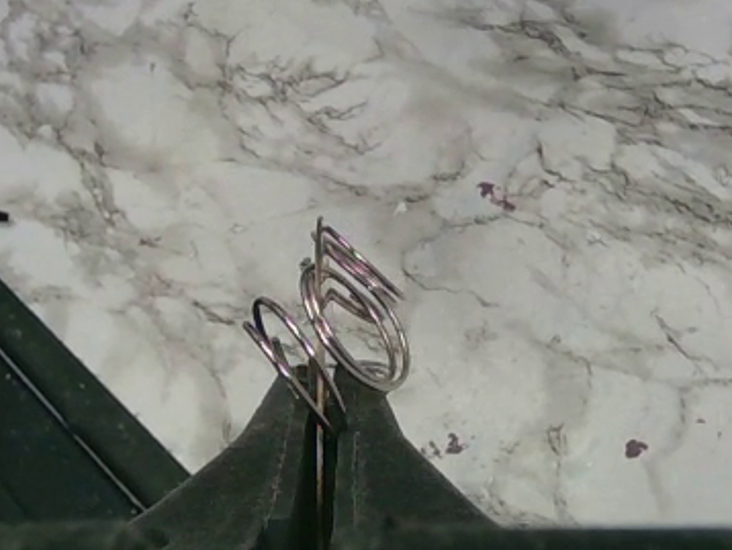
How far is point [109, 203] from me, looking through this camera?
about 19.5 inches
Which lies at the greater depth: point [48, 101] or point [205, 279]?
point [48, 101]
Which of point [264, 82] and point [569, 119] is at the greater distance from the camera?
point [264, 82]
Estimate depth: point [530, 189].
about 16.3 inches
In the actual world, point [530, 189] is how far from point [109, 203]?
about 10.1 inches
